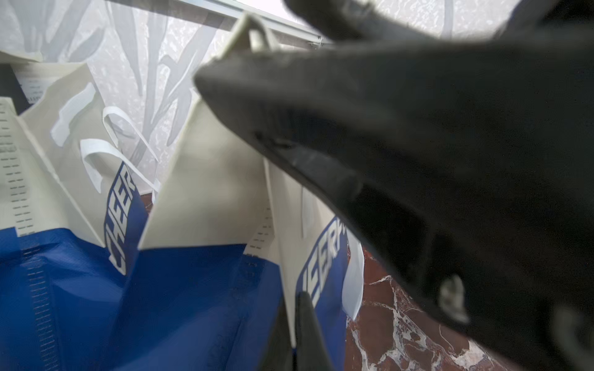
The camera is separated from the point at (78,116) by 0.170 m.
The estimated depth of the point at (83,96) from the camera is 0.189 m.
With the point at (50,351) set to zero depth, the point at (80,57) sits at 0.204 m.
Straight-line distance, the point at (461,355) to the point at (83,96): 0.547 m.
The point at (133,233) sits 0.201 m from the camera.
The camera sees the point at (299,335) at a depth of 0.068 m.
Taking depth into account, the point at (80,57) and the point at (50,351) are 0.432 m apart.
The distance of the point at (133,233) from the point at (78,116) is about 0.103 m.
